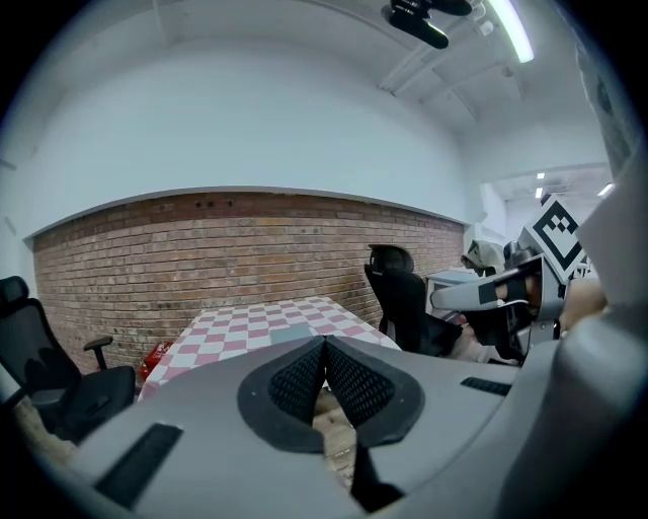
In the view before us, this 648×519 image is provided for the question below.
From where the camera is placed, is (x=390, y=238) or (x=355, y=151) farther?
(x=390, y=238)

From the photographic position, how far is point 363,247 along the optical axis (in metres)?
1.169

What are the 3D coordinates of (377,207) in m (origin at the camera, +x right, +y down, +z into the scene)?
(0.448, -0.451, 1.199)

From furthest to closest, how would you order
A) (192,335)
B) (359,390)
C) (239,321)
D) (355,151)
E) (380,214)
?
1. (380,214)
2. (355,151)
3. (239,321)
4. (192,335)
5. (359,390)

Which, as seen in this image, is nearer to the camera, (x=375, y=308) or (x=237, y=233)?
(x=237, y=233)

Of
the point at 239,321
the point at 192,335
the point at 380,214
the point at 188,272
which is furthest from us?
the point at 380,214

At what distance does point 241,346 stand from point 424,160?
210.3 centimetres

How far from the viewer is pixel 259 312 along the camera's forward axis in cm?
76.9

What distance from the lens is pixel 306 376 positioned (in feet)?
0.251

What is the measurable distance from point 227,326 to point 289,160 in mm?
928

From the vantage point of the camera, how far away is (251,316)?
0.711 m

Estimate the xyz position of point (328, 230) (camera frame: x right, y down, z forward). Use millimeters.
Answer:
(36, -213, 1046)

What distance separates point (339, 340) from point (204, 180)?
0.940 meters

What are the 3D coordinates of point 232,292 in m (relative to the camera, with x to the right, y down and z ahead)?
(-0.543, 0.186, 0.827)

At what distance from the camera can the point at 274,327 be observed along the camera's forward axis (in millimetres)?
612

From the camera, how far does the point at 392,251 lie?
0.786 metres

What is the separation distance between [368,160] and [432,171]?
984 millimetres

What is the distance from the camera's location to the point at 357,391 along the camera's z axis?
2.63 inches

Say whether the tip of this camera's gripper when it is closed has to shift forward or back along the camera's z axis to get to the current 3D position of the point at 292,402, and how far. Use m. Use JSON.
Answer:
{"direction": "back", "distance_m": 0.048}

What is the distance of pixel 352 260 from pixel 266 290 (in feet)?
2.113

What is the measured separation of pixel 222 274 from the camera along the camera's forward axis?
802mm

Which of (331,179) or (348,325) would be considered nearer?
(348,325)

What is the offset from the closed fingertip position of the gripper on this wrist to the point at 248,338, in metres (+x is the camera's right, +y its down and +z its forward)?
(-0.298, 0.245, 0.414)

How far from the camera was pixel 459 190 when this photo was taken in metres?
1.646

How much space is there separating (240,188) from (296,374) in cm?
90.0

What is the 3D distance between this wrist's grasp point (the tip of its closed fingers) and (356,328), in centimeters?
54.4

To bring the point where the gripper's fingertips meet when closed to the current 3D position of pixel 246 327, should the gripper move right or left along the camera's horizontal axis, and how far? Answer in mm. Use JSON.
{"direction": "left", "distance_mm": 345}
